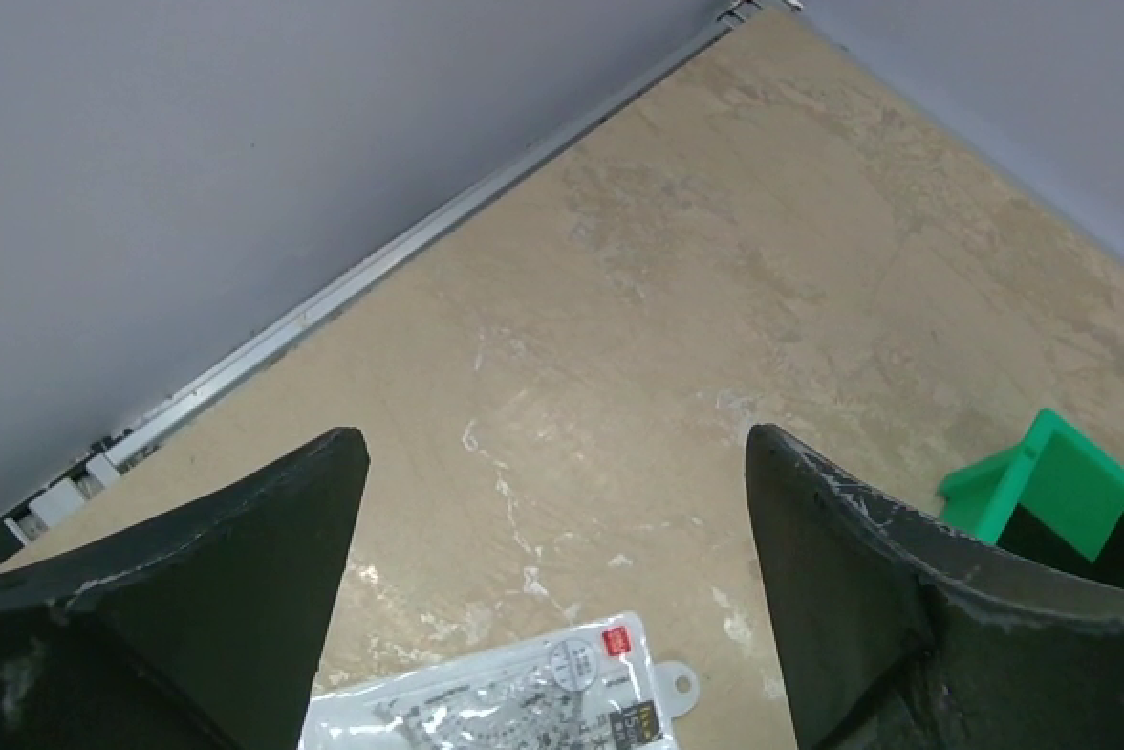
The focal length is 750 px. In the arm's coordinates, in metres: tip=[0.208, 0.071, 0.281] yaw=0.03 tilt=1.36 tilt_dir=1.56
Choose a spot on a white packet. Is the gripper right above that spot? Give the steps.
White packet: pixel (574, 699)
Going straight down, the gripper lands at: (474, 626)
Offset right in the image ≈ 0.052 m
Offset up in the image ≈ -0.034 m
Image right, in the arm's axes = (cos(yaw), sin(yaw)) = (cos(0.03), sin(0.03)) = (1.000, 0.030)
Image up, in the arm's axes = (-sin(yaw), cos(yaw)) = (-0.030, 1.000)
Move = offset right × image right + offset up × image up = 0.052 × (1.000, 0.030) + (-0.034) × (-0.030, 1.000) = (0.053, -0.032) m
New position = tip + move = (0.208, 0.071) + (0.053, -0.032) = (0.261, 0.039) m
Length of the move = √(0.053² + (-0.032)²) = 0.062 m
Lined up (within 0.02 m)? 0.062 ≥ 0.02, so no
